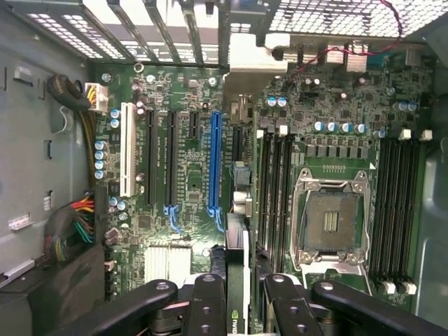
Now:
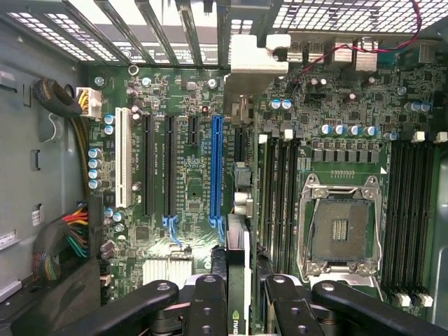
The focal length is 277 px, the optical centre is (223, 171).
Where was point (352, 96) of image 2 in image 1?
[343, 95]
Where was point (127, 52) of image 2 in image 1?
[133, 50]
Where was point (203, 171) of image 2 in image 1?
[203, 164]
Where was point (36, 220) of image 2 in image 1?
[47, 206]
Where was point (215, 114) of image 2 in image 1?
[215, 110]
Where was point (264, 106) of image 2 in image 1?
[261, 103]
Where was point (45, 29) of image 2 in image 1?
[60, 29]
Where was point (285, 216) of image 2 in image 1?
[279, 207]
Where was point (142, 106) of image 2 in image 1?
[146, 102]
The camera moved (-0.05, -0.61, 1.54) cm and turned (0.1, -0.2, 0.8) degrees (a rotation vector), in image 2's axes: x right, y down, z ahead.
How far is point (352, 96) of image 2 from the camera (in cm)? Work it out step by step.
Same point in image 1: (343, 95)
Lens distortion: small
Corrected for the turn = (343, 95) rotated by (-0.1, 0.2, -0.8) degrees = (343, 94)
Parallax in x = 343 - 352 = -9 px, too small to triangulate
Depth by eye ≈ 23.5 cm
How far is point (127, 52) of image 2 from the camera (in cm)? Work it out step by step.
Same point in image 1: (133, 50)
Lens distortion: small
Corrected for the turn = (133, 50) rotated by (-0.1, 0.2, -0.8) degrees = (132, 52)
Parallax in x = 132 - 127 = 5 px, too small to triangulate
Depth by eye ≈ 21.1 cm
